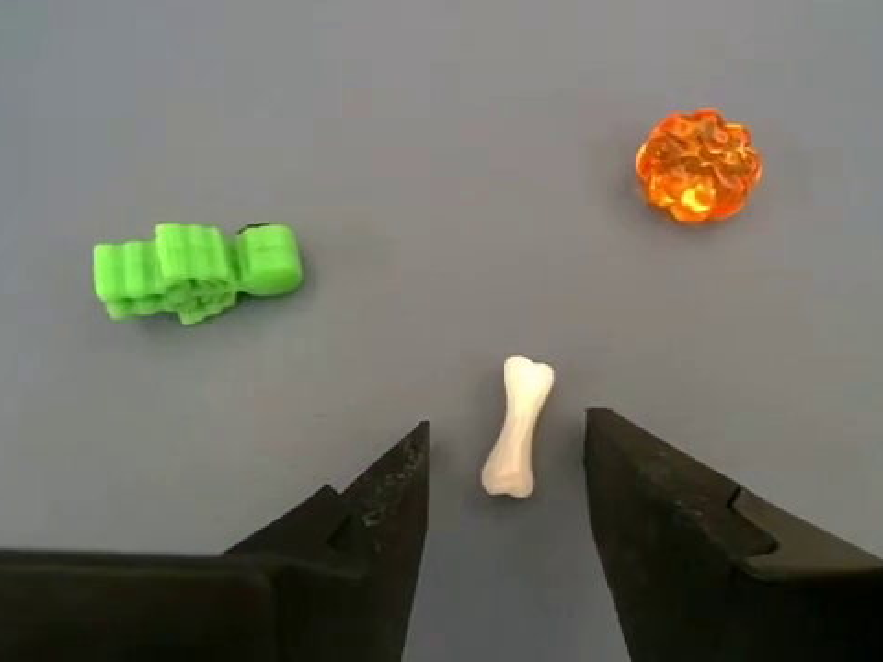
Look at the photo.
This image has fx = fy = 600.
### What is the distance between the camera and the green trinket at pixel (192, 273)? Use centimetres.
9.9 cm

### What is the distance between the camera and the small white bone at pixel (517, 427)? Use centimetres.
10.3 cm

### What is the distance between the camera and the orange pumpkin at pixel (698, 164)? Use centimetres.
11.6 cm

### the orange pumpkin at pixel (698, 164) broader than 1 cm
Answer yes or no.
yes

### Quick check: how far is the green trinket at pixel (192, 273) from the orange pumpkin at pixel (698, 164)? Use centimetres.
9.6 cm

